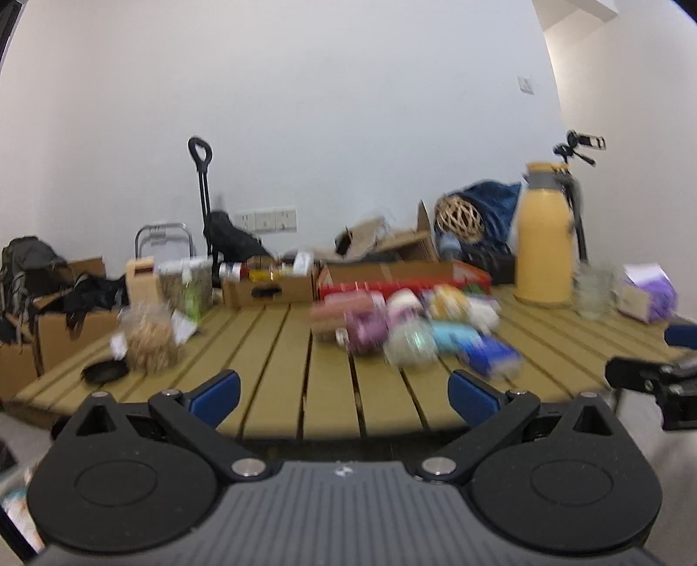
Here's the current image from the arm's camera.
Looking through the camera, the spot at pixel (372, 75) is about 1.179 meters away.
Measured in 3D, the distance from the snack jar at (150, 343) to the slatted wooden table at (279, 348) is 0.198 meters.
By my estimate, the black lid at (104, 372) is 0.376 meters from the camera.
The snack jar at (150, 343) has a depth from the camera of 0.397 meters.
